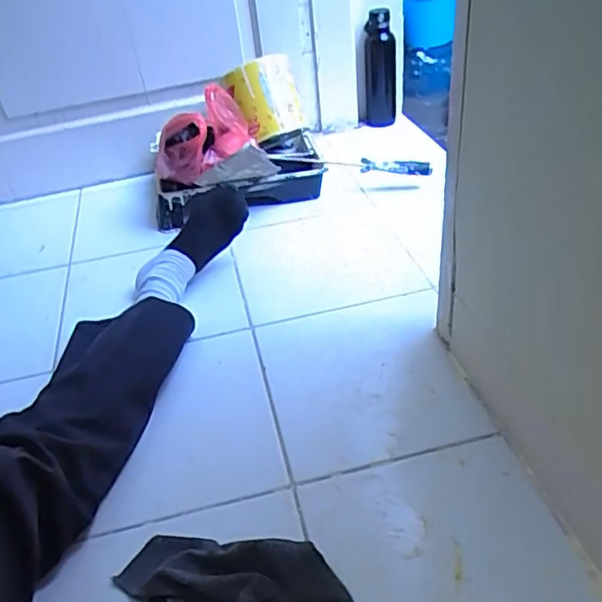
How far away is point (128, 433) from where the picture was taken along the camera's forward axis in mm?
708

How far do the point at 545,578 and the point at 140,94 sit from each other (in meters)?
1.166

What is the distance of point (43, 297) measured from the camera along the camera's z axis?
42.24 inches

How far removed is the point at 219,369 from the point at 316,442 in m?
0.206

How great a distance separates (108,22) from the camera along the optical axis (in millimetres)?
1203

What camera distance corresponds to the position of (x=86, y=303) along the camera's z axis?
1.061 meters

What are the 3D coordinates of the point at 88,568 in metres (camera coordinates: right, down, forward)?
(-0.222, 0.279, 0.622)

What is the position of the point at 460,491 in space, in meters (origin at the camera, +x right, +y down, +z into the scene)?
(0.177, 0.211, 0.658)

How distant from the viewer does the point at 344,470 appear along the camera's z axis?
0.696m

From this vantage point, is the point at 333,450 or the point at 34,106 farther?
the point at 34,106

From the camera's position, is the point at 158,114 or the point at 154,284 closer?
the point at 154,284

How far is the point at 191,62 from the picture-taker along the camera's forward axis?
4.252 ft

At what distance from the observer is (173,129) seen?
42.40 inches

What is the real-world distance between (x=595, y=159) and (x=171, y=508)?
55.7 cm

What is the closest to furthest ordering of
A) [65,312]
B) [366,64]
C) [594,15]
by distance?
[594,15] < [65,312] < [366,64]

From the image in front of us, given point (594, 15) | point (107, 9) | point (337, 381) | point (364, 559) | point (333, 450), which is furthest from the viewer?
point (107, 9)

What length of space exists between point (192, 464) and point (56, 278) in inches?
20.72

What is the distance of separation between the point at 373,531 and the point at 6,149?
1.106 m

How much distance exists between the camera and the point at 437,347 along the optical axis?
0.840m

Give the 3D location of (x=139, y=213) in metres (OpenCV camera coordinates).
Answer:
(-0.351, -0.191, 1.291)

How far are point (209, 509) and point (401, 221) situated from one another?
0.823 m

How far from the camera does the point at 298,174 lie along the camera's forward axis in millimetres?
1171

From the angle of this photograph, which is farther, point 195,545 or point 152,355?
point 152,355
